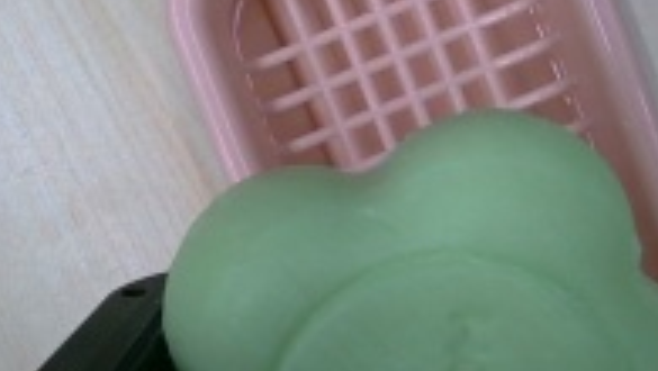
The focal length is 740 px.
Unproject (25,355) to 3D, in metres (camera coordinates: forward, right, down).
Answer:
(0.185, -0.077, 0.043)

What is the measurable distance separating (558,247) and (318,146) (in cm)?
10.6

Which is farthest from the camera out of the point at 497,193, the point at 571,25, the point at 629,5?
the point at 629,5

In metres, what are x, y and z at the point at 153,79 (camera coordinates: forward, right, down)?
(0.184, -0.042, -0.025)

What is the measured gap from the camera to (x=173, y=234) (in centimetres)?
18.3

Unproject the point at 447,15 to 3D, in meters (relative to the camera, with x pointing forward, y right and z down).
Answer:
(0.162, 0.026, -0.036)

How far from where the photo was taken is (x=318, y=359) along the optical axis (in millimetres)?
61

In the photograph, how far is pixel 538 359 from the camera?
59 millimetres

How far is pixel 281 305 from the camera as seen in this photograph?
6.2 centimetres

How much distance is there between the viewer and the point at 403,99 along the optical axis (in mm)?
164

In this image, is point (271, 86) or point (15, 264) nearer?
point (271, 86)

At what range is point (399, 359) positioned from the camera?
0.198 ft

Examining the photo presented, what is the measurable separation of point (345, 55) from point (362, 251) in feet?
0.346

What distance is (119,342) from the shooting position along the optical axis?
76mm

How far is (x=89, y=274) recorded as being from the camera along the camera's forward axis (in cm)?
18.4

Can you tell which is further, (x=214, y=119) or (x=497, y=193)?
(x=214, y=119)

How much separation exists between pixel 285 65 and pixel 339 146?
0.021m

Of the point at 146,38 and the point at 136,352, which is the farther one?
the point at 146,38

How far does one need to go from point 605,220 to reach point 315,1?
0.115 meters

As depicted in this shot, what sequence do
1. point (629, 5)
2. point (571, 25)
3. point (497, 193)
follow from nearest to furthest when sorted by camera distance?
point (497, 193) < point (571, 25) < point (629, 5)

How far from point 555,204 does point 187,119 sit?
0.134m

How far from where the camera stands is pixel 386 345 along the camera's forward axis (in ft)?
0.198
